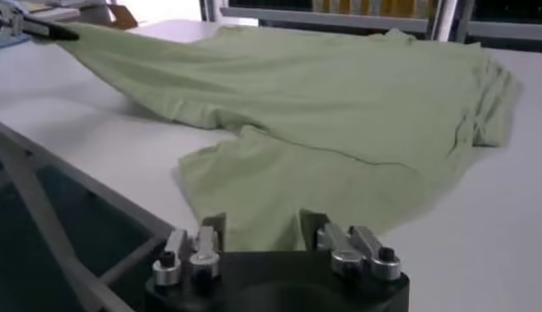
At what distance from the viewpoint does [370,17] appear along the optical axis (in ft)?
3.759

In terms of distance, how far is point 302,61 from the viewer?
54.7 cm

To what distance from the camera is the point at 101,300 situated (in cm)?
71.9

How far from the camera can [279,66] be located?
526 millimetres

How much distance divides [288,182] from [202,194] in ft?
0.233

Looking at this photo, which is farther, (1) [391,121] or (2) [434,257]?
(1) [391,121]

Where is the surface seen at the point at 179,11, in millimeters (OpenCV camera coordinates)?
(-718, -1134, 2565)

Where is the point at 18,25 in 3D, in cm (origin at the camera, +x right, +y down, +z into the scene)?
(-30.5, -15.7, 38.5)

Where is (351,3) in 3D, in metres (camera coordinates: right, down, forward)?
(0.283, -0.542, 1.185)

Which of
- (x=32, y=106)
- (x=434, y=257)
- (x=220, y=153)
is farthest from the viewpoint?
(x=32, y=106)

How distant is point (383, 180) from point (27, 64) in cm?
71.9

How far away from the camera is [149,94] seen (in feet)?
1.407

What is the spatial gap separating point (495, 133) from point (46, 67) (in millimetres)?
729

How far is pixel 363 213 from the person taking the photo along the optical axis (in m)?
0.253

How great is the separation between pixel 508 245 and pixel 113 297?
2.467 feet

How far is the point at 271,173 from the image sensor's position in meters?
0.291

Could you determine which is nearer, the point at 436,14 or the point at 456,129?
the point at 456,129

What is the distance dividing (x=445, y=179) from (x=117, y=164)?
30.1cm

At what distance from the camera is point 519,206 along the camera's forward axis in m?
0.260

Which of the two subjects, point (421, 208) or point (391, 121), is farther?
point (391, 121)

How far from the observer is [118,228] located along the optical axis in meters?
1.174

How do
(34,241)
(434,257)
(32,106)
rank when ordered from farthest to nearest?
(34,241), (32,106), (434,257)

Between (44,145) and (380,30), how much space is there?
1.160 meters
